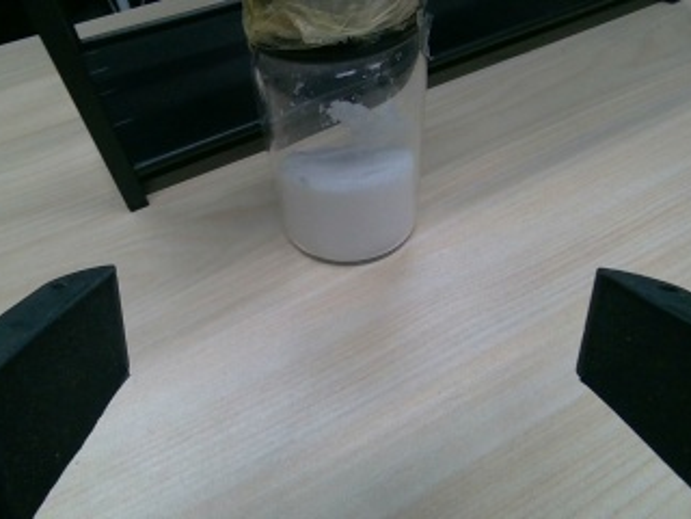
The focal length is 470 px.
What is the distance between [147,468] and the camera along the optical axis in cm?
19.5

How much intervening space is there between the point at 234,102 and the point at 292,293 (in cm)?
17.9

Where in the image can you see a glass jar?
(348, 163)

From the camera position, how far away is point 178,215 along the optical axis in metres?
0.299

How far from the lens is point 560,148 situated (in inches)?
12.97

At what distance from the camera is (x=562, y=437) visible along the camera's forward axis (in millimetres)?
201

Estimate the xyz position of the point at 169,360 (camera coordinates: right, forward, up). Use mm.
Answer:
(-89, 230, -51)

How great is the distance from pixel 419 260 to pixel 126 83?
29.6 centimetres

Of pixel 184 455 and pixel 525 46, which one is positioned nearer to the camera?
pixel 184 455

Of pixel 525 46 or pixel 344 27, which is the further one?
pixel 525 46

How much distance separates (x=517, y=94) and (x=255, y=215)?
0.233 m

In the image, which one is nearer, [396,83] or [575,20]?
[396,83]

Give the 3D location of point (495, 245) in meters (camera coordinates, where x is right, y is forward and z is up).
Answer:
(0.084, 0.272, 0.008)

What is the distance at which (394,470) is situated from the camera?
19.4cm

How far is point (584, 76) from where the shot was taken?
395 mm

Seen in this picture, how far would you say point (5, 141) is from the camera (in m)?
0.365

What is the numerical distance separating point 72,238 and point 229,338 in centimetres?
13.4

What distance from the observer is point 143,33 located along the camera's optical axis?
0.445m
